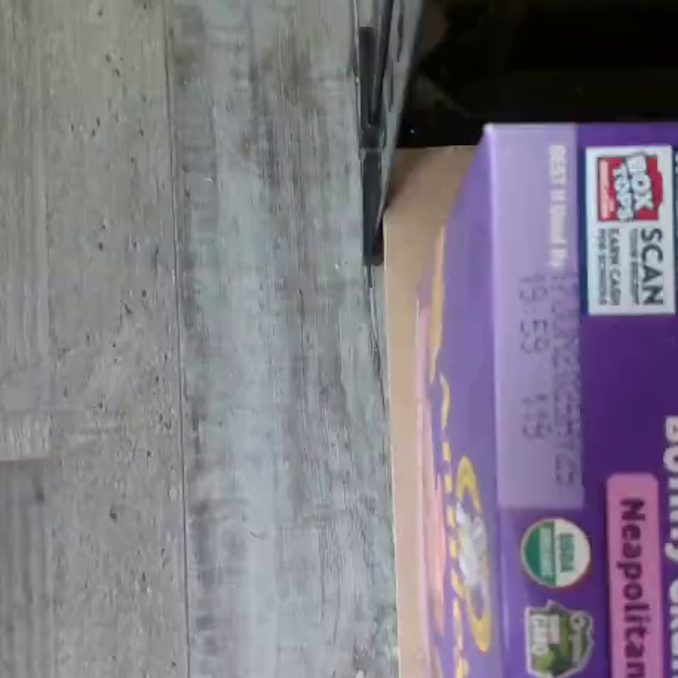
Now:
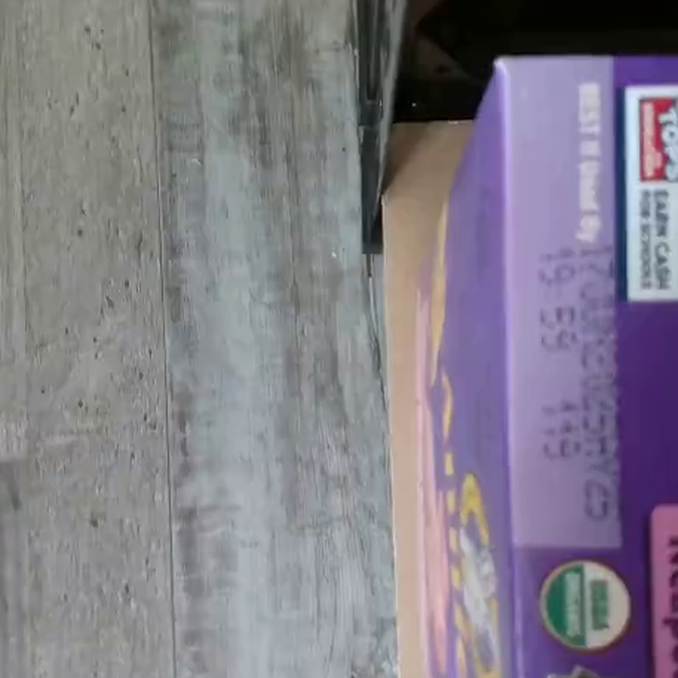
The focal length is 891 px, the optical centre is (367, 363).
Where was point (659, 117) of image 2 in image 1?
[612, 172]
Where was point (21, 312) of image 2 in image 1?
[45, 320]
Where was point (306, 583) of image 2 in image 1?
[311, 573]
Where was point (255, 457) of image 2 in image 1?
[264, 455]
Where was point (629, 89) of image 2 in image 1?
[589, 150]
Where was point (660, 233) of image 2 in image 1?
[614, 262]
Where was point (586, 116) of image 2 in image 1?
[555, 170]
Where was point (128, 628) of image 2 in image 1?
[145, 614]
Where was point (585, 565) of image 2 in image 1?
[555, 522]
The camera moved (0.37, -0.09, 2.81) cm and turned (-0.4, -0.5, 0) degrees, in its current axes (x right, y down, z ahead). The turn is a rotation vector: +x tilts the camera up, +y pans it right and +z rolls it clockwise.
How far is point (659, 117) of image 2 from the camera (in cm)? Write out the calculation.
Same point in image 1: (612, 172)
Lens distortion: small
Corrected for the turn = (612, 172) rotated by (0.4, 0.5, 0) degrees = (621, 165)
Disparity in y = 165 - 117 = 48 px
Pixels from centre = 165 - 363 = -198 px
Depth = (focal length * move down - pixels from centre * move ahead) / disparity = (891 * (-0.09) - (-198) * 2.81) / 48 = (-80.19 - (-556.38)) / 48 = 476.19 / 48 = 9.9 cm
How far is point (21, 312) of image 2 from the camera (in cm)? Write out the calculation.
Same point in image 1: (45, 320)
Lens distortion: small
Corrected for the turn = (45, 320) rotated by (0.4, 0.5, 0) degrees = (54, 314)
Disparity in x = 54 - 21 = 33 px
Pixels from centre = 54 - 367 = -313 px
Depth = (focal length * move right - pixels from centre * move ahead) / disparity = (891 * 0.37 - (-313) * 2.81) / 33 = (329.67 - (-879.53)) / 33 = 1209.2 / 33 = 36.6 cm
